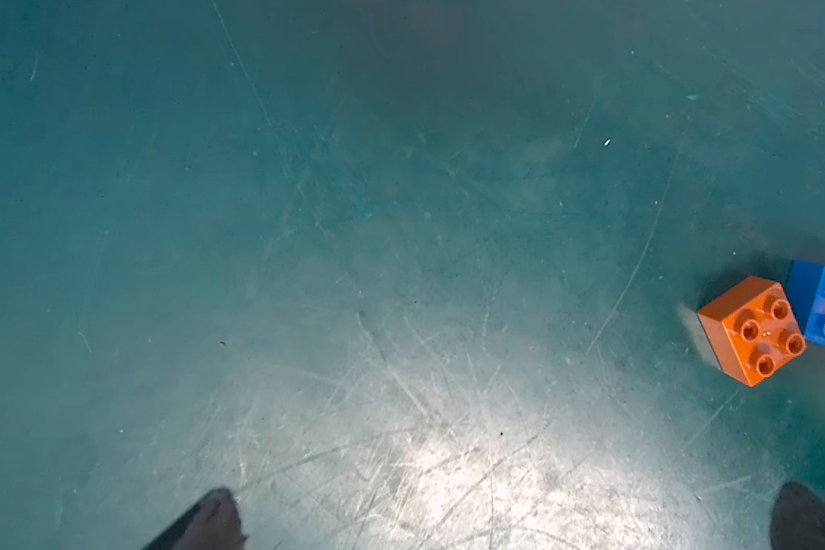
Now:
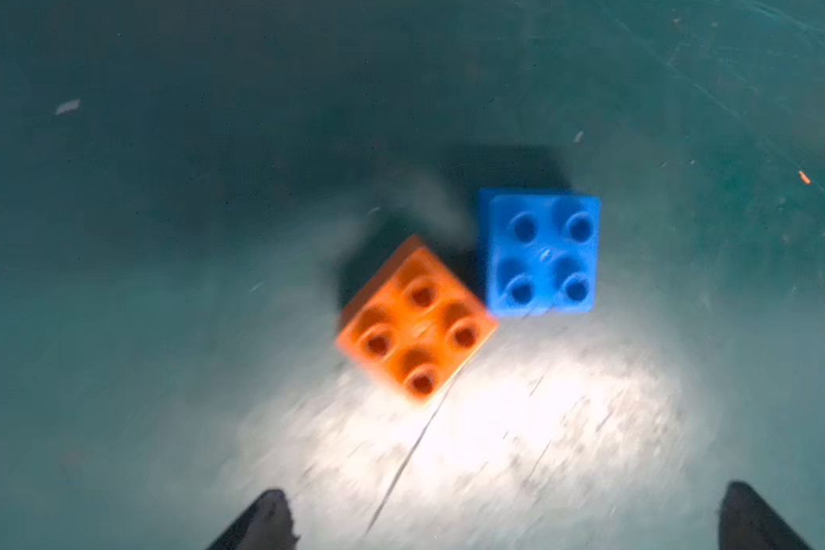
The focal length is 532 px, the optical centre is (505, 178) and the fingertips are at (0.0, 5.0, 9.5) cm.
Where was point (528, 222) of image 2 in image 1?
out of view
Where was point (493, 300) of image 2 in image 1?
[809, 330]
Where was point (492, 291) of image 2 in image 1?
[810, 324]
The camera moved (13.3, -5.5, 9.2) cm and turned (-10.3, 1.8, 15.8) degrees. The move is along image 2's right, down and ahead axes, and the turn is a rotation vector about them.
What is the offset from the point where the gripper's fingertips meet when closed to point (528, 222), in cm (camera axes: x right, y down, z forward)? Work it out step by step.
In image 1: out of view, so can't triangulate
Depth by eye ~ 14.3 cm
Right of the camera = (x - centre x) * depth / focal length = (528 - 505) * 14.3 / 532 = 0.6 cm
Down from the camera = (y - centre y) * depth / focal length = (222 - 178) * 14.3 / 532 = 1.2 cm
From the fingertips = (right, down, depth) - fingertips = (0.6, 1.2, 14.3) - (0.0, 5.0, 9.5) = (0.6, -3.8, 4.8) cm
Between the fingers? no
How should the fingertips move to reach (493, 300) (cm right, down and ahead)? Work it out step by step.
In image 1: (809, 330)
Lens distortion: small
With the camera's turn undone = (809, 330) rotated by (10.3, -1.8, -15.8) degrees = (797, 148)
Parallax in x = 797 - 493 = 304 px
Pixels from centre = 797 - 505 = 292 px
Depth = (focal length * move right - pixels from centre * move ahead) / parallax = (532 * 13.3 - 292 * 9.2) / 304 = (7075.6 - 2686.4) / 304 = 4389.2 / 304 = 14.4 cm
Right of the camera ~ -0.3 cm
Down from the camera ~ 3.1 cm
From the fingertips = (right, down, depth) - fingertips = (-0.3, 3.1, 14.4) - (0.0, 5.0, 9.5) = (-0.3, -1.9, 4.9) cm
Between the fingers? no
